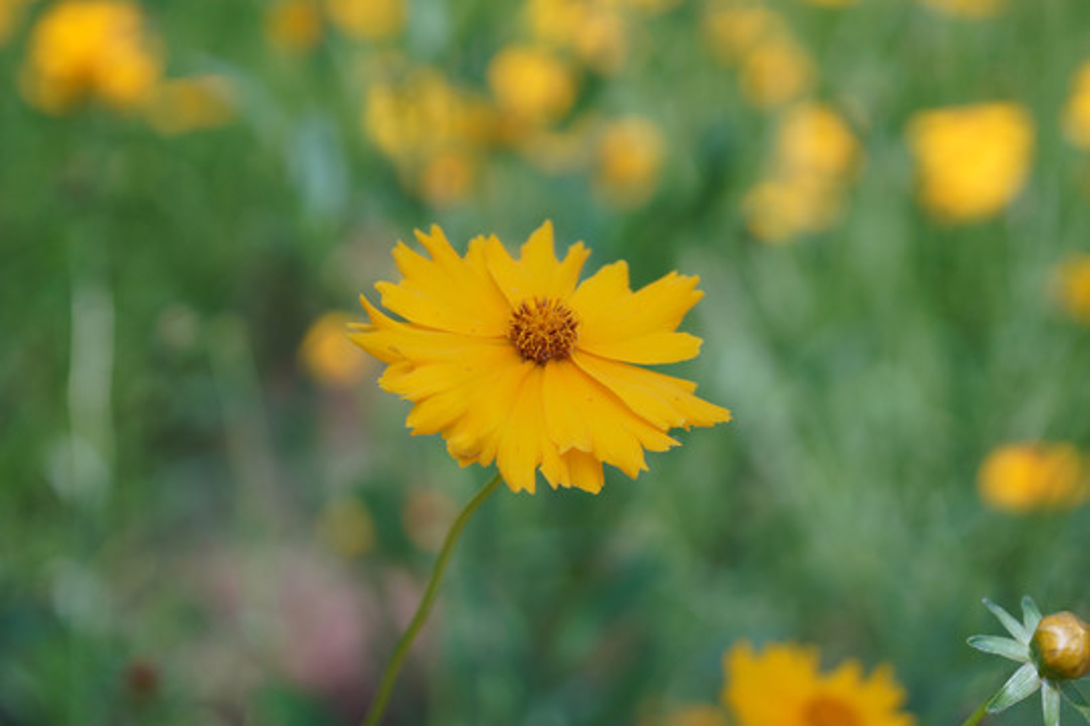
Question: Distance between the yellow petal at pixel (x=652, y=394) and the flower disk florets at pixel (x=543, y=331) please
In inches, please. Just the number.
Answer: 0.8

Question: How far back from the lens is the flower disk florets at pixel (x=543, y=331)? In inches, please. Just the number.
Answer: 8.8

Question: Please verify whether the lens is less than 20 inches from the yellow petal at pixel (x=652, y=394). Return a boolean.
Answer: true

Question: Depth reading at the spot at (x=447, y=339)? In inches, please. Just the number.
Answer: 8.5

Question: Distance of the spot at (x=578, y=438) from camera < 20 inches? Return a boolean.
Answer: true

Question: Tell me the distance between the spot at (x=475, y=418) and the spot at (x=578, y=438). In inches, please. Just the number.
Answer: 0.5

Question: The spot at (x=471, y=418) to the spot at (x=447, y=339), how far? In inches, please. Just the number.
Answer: 0.6

